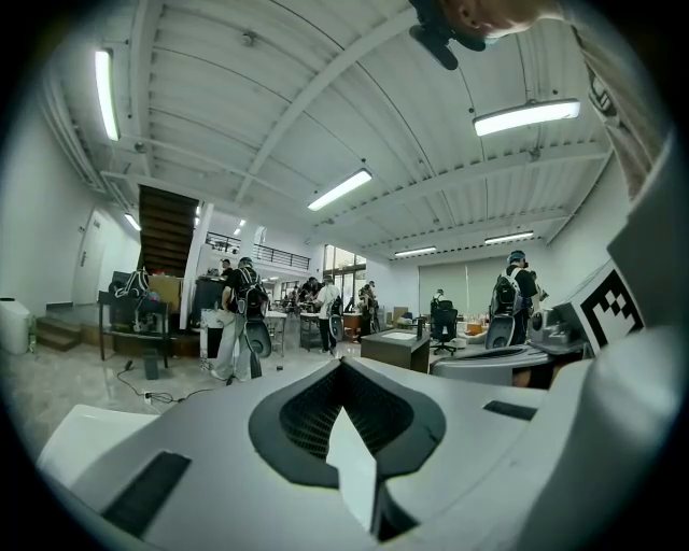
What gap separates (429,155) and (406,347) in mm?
2197

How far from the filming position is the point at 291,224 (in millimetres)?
3466

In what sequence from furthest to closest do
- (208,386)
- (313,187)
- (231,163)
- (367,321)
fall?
(367,321)
(313,187)
(231,163)
(208,386)

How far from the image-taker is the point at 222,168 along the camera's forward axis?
6.076 feet

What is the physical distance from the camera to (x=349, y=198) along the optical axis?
273.0cm

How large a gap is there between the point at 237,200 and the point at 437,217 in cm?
389.1

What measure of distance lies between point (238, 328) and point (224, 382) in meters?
0.69

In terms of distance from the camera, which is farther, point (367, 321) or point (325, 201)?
point (367, 321)

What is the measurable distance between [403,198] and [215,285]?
136.32 inches

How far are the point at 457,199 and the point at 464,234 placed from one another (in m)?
1.14

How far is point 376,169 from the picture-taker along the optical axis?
6.582 ft

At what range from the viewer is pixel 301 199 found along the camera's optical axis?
9.058 feet

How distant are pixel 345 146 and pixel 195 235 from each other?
2.87 m

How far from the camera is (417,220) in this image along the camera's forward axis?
3.25 m

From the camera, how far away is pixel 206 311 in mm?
1730

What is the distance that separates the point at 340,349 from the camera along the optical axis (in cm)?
350.4

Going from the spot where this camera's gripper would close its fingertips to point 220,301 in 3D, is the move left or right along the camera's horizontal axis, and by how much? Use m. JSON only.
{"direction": "left", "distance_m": 2.015}

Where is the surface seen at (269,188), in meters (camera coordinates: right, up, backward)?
(-1.295, 1.497, -2.469)

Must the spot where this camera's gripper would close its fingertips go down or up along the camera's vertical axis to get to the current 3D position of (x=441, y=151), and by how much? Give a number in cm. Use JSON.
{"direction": "up", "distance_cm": 157.5}

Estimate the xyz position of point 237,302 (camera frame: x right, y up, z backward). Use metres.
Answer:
(-1.221, -0.315, -1.644)

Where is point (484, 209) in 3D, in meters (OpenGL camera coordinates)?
(2.740, 1.296, -2.470)

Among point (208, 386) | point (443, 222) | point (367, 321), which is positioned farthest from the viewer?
point (367, 321)

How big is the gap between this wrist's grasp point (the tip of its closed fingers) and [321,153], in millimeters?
2344

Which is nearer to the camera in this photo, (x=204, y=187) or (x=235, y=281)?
(x=235, y=281)

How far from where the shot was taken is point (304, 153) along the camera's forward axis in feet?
5.82

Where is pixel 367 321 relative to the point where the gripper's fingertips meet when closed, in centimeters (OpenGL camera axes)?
(59.9, -116.9, -409.6)

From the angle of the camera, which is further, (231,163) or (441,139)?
(231,163)
